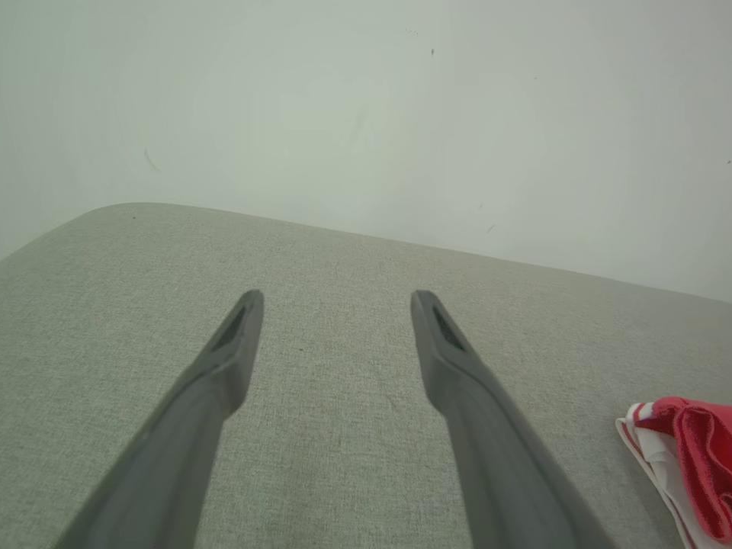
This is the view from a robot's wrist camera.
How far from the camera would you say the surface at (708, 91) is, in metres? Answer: 0.579 metres or so.
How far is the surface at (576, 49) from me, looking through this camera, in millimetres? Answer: Close to 531 millimetres.
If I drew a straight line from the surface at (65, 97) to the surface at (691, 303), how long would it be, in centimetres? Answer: Around 91.3 centimetres.
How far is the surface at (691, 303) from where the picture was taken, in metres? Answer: I'd estimate 0.518 metres.
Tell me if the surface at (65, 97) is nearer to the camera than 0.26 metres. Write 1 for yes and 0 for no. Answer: 0
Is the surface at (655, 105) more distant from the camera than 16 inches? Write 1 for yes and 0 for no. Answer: 1
